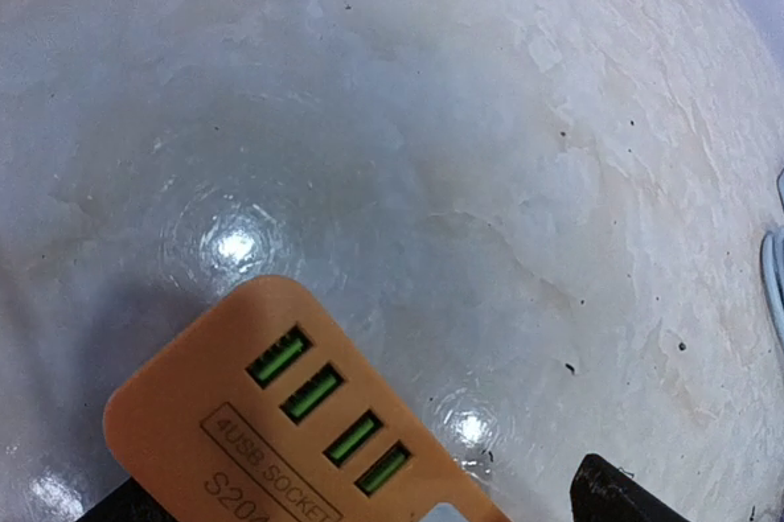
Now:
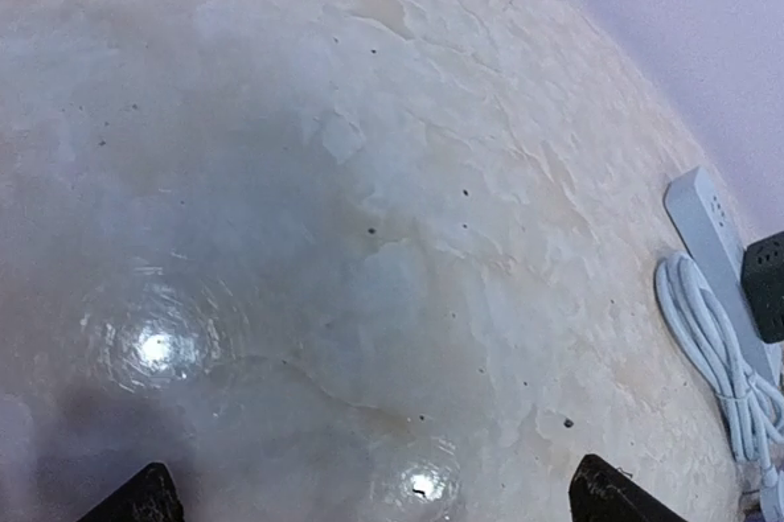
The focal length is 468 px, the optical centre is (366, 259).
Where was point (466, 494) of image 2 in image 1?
[601, 381]
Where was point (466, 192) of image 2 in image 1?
[632, 122]
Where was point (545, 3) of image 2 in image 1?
out of view
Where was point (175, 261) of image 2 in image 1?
[410, 119]
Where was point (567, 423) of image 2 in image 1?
[681, 346]
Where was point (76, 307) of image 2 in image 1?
[318, 140]
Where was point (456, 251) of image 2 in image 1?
[621, 170]
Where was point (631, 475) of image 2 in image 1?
[716, 414]
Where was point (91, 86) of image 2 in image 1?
out of view
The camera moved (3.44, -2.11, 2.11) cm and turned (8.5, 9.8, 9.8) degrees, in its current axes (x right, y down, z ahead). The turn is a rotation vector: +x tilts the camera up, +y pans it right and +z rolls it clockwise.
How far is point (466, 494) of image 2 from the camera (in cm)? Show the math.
Match in image 1: (601, 381)
Lens distortion: too large to triangulate
Depth ≈ 13.3 cm
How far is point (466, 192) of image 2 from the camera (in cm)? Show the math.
Match in image 1: (632, 122)
Lens distortion: too large to triangulate
Depth ≈ 17.2 cm
